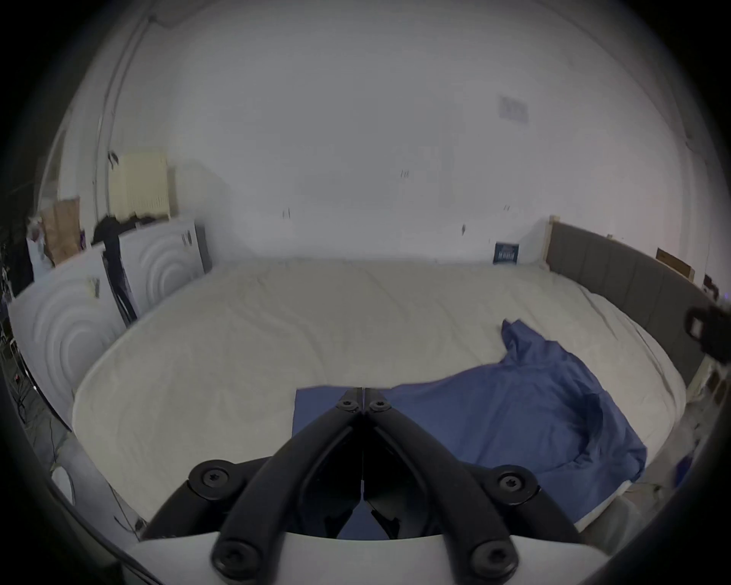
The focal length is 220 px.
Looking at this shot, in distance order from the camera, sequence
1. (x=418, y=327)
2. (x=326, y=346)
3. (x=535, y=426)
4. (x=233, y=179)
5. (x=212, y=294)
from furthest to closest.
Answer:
(x=233, y=179), (x=212, y=294), (x=418, y=327), (x=326, y=346), (x=535, y=426)

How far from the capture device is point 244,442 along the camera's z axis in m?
0.253

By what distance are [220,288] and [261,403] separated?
619 mm

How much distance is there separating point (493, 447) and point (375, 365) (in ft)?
0.889

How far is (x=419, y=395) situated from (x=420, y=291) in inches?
17.39

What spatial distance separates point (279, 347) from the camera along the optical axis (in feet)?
1.510

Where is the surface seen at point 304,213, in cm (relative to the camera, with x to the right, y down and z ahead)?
(-33.4, -43.6, 109.0)

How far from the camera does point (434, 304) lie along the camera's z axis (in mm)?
655

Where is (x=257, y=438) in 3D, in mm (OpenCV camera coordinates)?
(-171, 227, 264)

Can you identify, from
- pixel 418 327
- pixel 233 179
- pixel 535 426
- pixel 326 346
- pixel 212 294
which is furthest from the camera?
pixel 233 179

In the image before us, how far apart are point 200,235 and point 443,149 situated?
1563 mm

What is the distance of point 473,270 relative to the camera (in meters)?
0.953

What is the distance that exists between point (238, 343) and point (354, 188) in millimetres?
906

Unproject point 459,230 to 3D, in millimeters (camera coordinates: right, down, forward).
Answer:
(514, -349, 1091)

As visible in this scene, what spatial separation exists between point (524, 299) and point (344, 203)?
3.076 feet

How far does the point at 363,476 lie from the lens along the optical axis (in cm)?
8.5

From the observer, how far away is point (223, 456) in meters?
0.223

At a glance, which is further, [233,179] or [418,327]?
[233,179]

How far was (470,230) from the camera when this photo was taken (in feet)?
3.563

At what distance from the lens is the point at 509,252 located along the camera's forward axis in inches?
43.91

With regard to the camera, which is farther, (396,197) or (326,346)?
(396,197)

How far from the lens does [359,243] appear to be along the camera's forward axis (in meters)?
1.149
